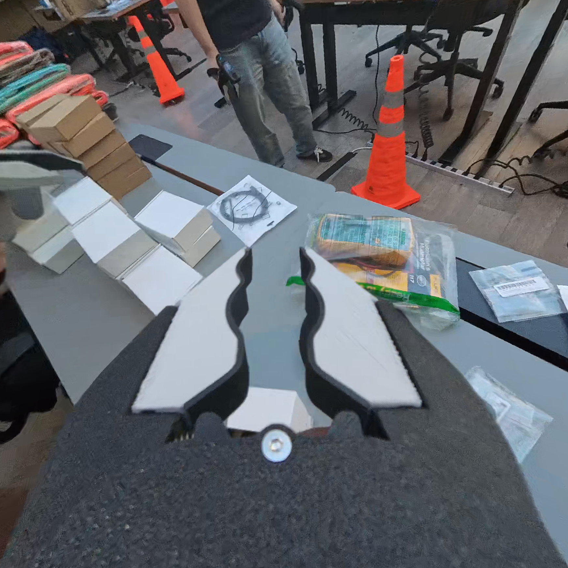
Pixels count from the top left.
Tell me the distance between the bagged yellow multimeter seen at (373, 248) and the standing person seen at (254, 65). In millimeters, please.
About 1285 millimeters apart.
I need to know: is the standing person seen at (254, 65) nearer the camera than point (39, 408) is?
No
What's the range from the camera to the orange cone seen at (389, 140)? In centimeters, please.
Roughly 124.6 centimeters.
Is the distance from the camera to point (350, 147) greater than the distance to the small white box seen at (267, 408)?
Yes
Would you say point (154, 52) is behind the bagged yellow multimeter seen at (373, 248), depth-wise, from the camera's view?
Yes
